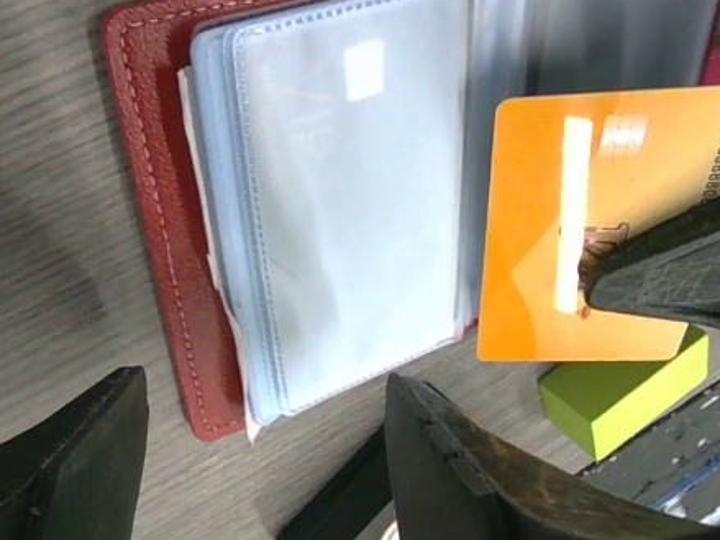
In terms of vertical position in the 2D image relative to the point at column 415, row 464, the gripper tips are further up.
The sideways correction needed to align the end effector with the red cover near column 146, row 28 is 19 millimetres left.
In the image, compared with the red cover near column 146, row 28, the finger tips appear lower.
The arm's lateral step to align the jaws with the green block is 110 millimetres right.
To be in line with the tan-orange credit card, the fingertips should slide 78 millimetres right.
